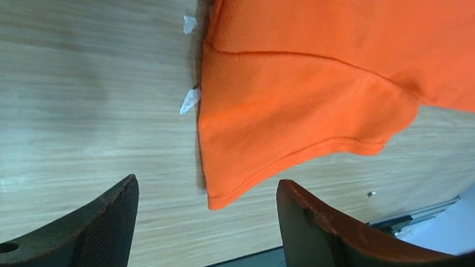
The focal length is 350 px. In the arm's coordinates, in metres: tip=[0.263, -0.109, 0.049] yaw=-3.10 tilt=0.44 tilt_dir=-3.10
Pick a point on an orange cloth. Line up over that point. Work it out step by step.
Orange cloth: at (345, 26)
Spot straight below the gripper: (176, 121)
Gap right in the picture ≈ 0.084 m
Gap up in the picture ≈ 0.037 m
Picture right, in the arm's axes = (cos(yaw), sin(yaw)) = (cos(-3.10), sin(-3.10)) = (-0.999, -0.042)
Picture up, in the arm's axes = (-sin(yaw), cos(yaw)) = (0.042, -0.999)
Move = gap right · picture right + gap up · picture up = 0.084 · (-0.999, -0.042) + 0.037 · (0.042, -0.999) = (-0.082, -0.040) m
Target = tip + move = (0.263, -0.109) + (-0.082, -0.040) = (0.181, -0.149) m
Distance to move = √((-0.082)² + (-0.040)²) = 0.091 m
Lined up before moving (within 0.02 m)? 0.091 ≥ 0.02, so no
